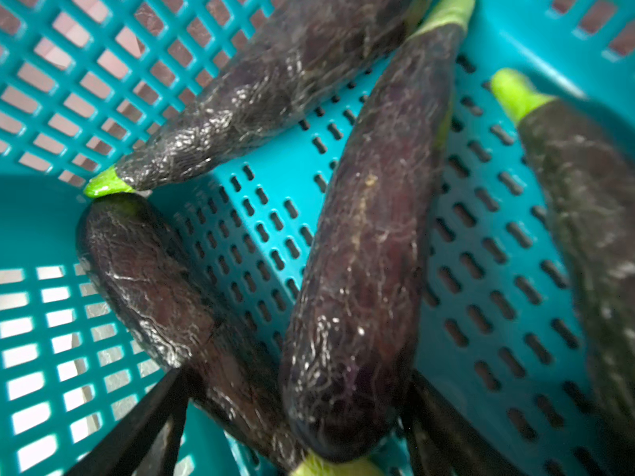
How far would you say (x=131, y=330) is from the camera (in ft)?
0.312

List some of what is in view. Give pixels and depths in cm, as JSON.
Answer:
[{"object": "dark purple wrinkled eggplant", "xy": [368, 247], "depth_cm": 7.2}]

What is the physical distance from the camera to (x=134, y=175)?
10.5 cm

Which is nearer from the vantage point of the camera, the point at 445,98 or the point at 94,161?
the point at 445,98

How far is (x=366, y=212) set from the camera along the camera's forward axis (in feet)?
0.245

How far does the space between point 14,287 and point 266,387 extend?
0.104m

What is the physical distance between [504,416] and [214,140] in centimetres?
13.7

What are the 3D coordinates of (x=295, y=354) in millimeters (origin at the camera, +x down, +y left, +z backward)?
(28, 6, -70)

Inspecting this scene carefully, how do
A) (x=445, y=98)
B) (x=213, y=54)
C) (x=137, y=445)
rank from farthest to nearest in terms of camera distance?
(x=213, y=54), (x=445, y=98), (x=137, y=445)

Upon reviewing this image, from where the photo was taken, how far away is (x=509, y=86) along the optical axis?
0.099 metres

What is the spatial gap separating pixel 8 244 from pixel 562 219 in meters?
0.194

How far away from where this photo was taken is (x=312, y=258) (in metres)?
0.078

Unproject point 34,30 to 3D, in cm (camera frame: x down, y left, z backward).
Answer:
(-6.3, 9.2, -7.6)

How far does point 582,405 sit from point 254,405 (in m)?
0.103

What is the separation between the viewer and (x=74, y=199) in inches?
4.61

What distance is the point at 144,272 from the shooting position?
3.89 inches

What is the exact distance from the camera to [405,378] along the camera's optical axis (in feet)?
0.233

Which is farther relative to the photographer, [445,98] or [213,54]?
[213,54]
